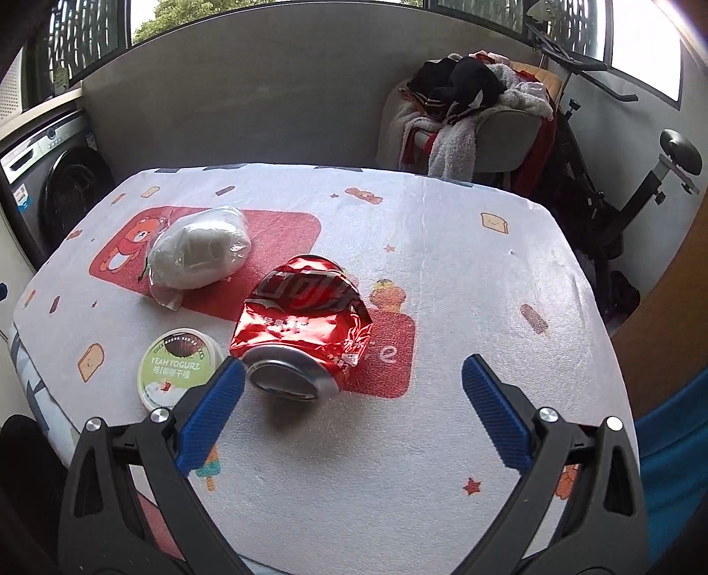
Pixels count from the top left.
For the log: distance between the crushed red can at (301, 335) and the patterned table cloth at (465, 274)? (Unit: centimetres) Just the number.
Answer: 18.0
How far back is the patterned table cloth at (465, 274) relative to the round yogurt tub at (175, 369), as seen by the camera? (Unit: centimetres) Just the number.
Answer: 9.4
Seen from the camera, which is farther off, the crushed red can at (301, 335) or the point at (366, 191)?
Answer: point at (366, 191)
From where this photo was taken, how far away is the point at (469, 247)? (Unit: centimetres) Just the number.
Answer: 29.5
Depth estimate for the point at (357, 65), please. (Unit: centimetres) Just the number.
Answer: 86.0
